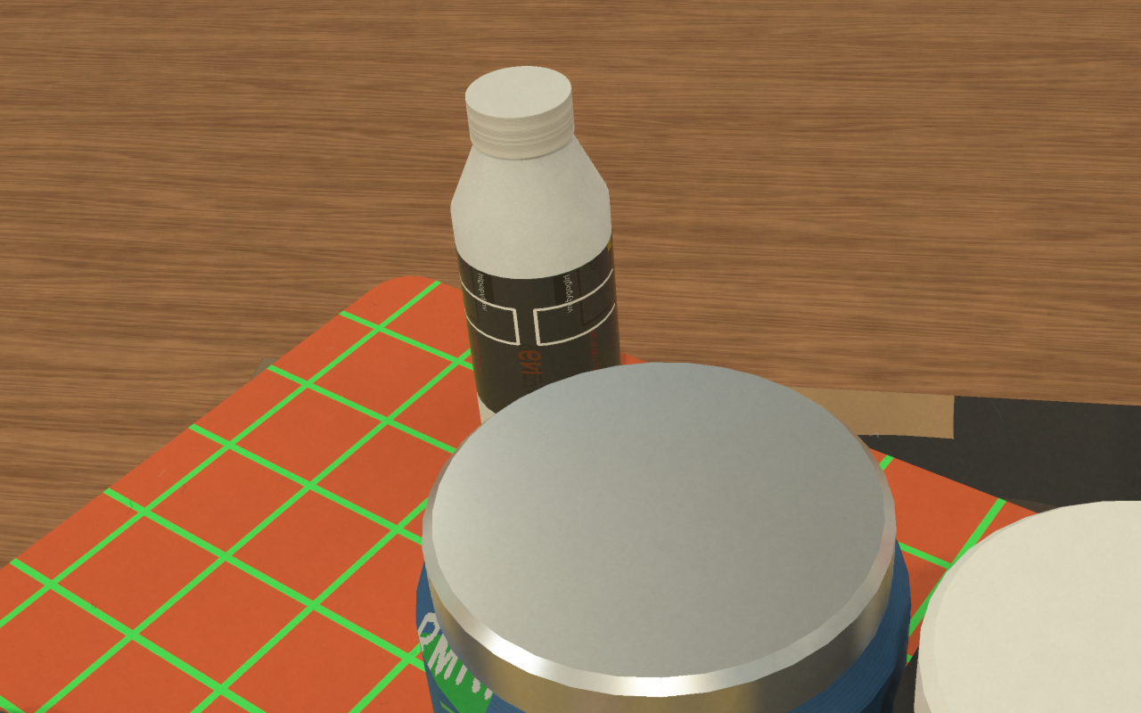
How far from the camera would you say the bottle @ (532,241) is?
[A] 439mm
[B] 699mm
A
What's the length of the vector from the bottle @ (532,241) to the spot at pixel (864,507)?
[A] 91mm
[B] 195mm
B
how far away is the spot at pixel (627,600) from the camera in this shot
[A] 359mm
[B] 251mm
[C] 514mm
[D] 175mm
B
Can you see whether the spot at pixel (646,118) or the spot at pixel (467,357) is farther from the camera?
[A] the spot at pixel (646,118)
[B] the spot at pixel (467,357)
A
